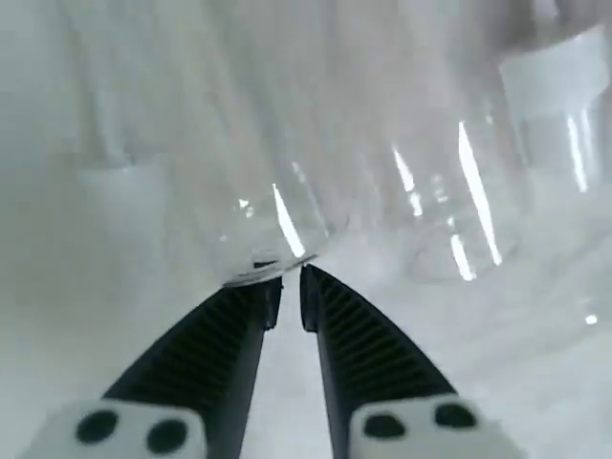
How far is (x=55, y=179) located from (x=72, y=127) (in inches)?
0.75

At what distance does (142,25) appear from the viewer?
12.6 centimetres

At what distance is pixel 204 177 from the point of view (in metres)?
0.144

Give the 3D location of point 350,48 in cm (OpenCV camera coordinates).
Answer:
(1.1, -5.4, 12.8)

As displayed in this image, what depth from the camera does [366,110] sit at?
13.5 centimetres

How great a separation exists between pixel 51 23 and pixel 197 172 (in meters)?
0.058

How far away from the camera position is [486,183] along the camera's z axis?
14.4cm

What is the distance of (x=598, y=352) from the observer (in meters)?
0.165

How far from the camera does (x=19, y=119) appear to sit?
135 mm

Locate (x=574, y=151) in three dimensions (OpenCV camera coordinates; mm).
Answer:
(81, -25, 136)

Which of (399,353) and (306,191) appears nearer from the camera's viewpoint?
(399,353)

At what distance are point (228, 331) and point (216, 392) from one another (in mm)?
20

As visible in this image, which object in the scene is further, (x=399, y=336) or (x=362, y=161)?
(x=362, y=161)

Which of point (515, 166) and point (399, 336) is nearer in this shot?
point (399, 336)

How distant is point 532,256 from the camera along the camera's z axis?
0.151 meters

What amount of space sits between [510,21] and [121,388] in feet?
0.447

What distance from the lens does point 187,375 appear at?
0.090 m
